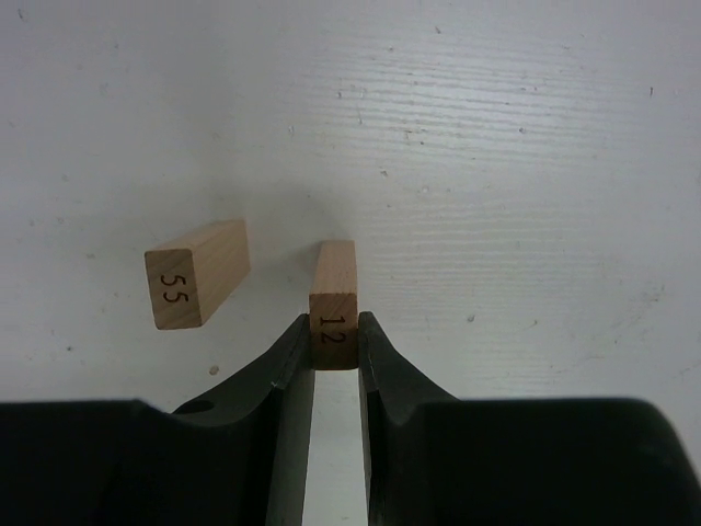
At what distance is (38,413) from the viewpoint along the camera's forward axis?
34mm

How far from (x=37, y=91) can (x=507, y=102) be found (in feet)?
0.67

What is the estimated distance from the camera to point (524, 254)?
0.674 ft

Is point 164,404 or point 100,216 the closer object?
point 100,216

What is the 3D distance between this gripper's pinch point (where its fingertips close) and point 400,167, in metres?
0.08

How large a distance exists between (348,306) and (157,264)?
0.189 ft

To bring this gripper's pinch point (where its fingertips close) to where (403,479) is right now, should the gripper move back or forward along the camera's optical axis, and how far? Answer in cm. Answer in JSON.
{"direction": "back", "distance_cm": 10.7}

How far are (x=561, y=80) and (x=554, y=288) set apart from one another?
9.5 centimetres

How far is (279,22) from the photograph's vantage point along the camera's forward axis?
0.18 metres

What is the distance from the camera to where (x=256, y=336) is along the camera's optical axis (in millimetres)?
211

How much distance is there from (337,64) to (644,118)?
14.0cm

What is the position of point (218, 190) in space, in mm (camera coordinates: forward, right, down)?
(195, -60, -34)

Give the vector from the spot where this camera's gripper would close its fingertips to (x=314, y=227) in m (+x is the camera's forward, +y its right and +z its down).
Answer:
(0.050, -0.012, -0.037)

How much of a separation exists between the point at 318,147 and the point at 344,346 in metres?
0.10

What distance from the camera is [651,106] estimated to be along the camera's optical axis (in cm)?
19.2

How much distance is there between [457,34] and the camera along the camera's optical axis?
0.601 feet

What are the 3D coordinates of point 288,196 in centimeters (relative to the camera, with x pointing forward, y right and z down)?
(19.6, -2.9, -3.1)

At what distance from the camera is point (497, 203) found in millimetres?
200

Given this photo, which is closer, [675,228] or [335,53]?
[335,53]

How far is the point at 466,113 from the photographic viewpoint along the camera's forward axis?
0.625 feet

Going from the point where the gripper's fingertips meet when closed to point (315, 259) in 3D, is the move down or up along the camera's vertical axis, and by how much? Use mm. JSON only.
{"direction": "up", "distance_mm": 22}

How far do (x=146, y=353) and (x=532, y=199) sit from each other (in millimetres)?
199

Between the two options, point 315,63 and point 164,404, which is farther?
point 164,404

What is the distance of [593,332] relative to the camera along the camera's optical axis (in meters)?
0.21

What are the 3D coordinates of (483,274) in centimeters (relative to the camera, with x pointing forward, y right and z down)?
(20.7, 6.3, 0.4)
